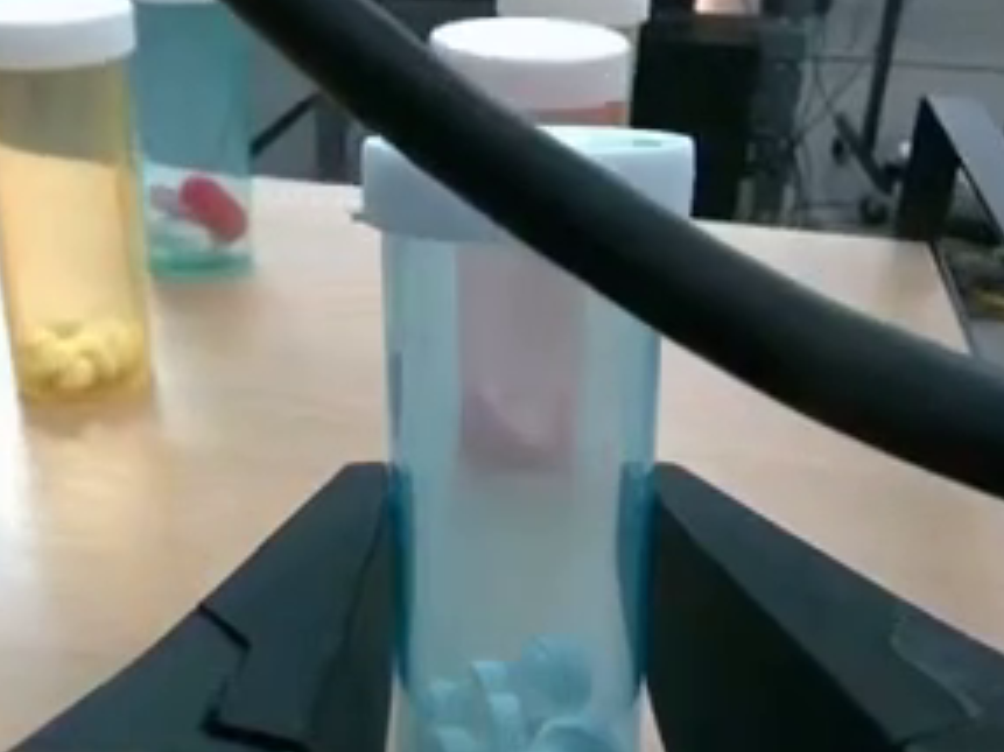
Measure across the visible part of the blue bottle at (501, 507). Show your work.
True size ≈ 2.1 cm
Edges: (397, 515), (645, 497)
Size in the image = √((645 - 397)² + (515 - 497)²) = 249 px
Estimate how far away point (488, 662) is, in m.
0.10
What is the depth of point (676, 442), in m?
0.19
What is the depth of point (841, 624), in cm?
7.4
